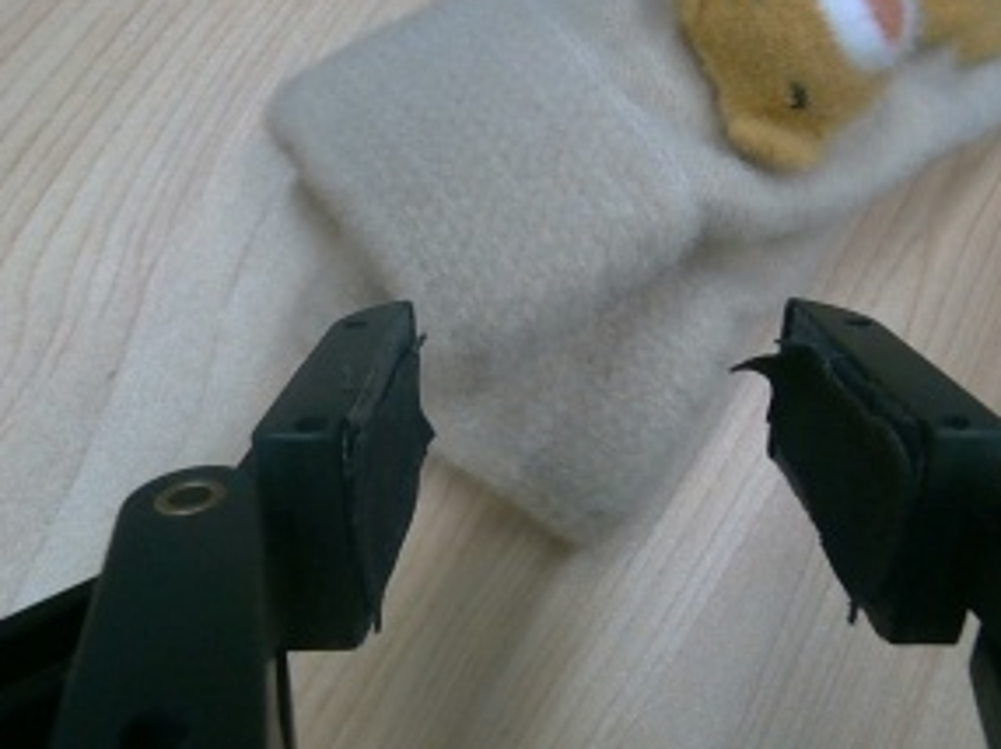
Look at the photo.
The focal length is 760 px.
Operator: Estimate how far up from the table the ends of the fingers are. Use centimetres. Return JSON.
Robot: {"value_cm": 4.8}
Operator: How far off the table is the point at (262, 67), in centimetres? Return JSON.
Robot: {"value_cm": 0.0}
